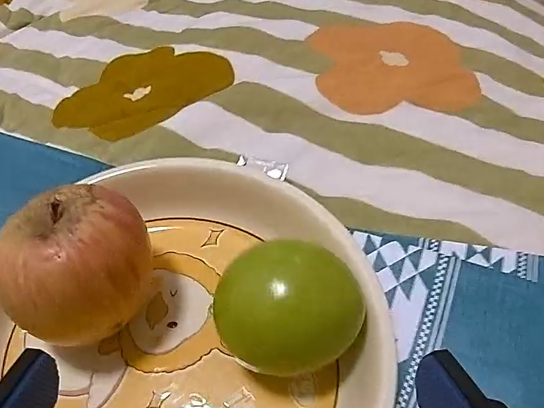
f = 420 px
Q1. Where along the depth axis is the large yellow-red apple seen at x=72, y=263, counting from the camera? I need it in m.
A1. 0.146 metres

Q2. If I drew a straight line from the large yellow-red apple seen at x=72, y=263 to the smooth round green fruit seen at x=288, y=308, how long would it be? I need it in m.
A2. 0.079 metres

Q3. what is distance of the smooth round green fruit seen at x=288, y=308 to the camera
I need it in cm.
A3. 13.6 centimetres

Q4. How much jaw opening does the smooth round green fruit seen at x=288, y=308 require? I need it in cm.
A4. 5.3 centimetres

